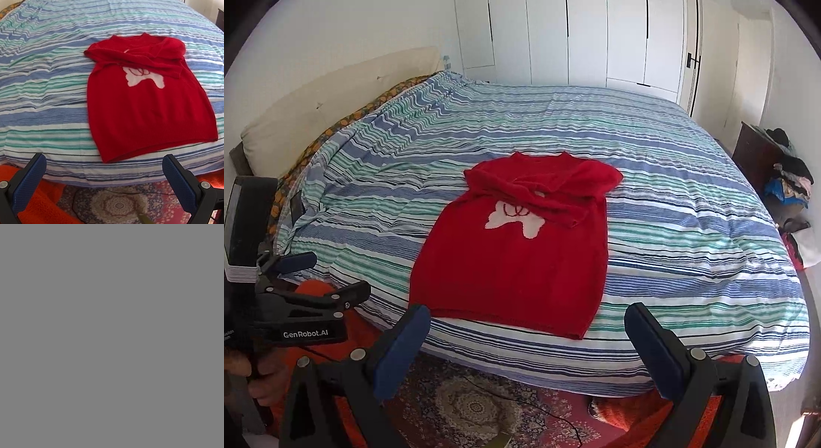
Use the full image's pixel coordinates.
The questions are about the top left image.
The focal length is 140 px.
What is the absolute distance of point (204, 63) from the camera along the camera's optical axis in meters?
0.432

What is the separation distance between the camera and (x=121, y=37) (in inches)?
20.63

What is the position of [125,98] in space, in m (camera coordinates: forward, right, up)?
(0.342, 0.033, 0.032)

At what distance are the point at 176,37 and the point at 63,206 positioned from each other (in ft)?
3.317

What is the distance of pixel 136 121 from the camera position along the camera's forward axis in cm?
30.5

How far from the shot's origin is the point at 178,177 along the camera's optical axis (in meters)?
0.083

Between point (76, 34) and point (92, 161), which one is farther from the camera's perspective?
point (76, 34)

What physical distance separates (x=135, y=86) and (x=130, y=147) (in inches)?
6.55

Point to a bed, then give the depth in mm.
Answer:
(19, 92), 401 mm

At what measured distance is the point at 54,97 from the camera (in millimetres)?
372

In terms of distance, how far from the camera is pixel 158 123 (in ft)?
0.983

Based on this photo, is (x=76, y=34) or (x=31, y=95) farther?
(x=76, y=34)

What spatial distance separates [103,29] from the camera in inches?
24.06

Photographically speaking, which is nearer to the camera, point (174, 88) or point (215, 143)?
point (215, 143)

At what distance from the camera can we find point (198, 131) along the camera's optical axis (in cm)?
27.8

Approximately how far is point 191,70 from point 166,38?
0.521ft

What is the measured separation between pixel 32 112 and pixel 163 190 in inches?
27.56

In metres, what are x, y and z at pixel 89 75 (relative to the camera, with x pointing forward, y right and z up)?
(0.402, -0.065, 0.108)
